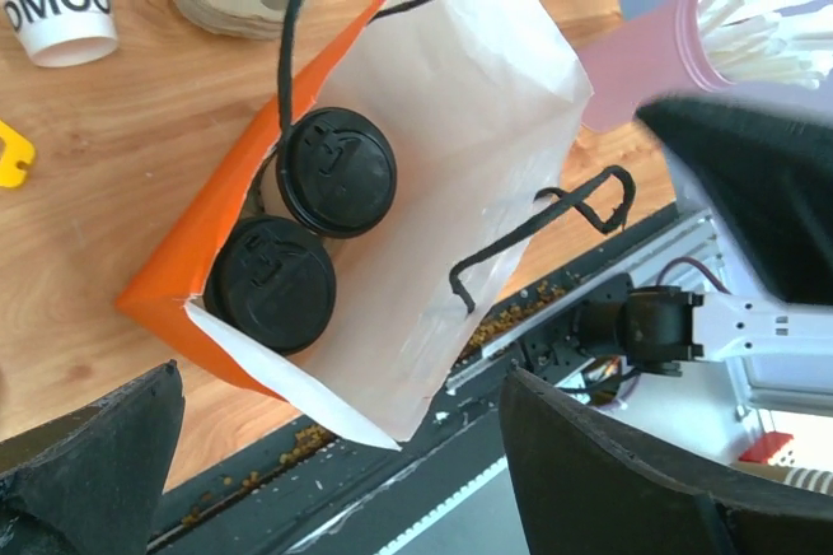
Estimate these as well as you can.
The arm's lateral step to align the jaws with the takeout coffee at <270, 289> is 45 mm to the left.
From the fingertips, the distance to the bag at <461, 73> comes to 241 mm.
